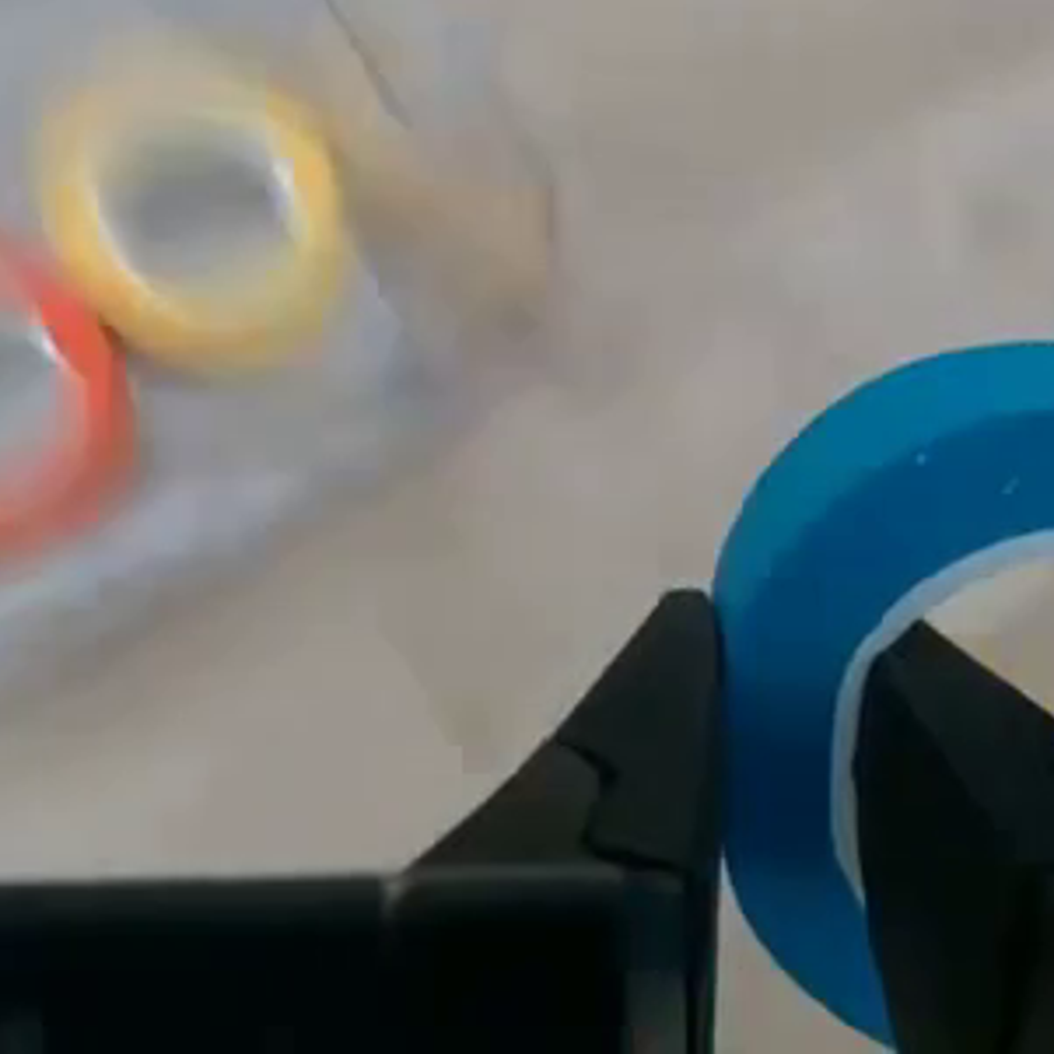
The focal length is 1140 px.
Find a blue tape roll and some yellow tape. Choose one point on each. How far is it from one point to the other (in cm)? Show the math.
Blue tape roll: at (1003, 442), depth: about 9.5 cm
Yellow tape: at (243, 320), depth: about 24.0 cm
Gap in the image plane: about 12.1 cm
Depth gap = 24.0 - 9.5 = 14.5 cm
Total distance = sqrt(gap in the image plane^2 + depth gap^2) = sqrt(12.1^2 + 14.5^2) = 18.9 cm
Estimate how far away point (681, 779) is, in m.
0.070
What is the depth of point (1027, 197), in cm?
33.7
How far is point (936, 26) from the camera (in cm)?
33.4
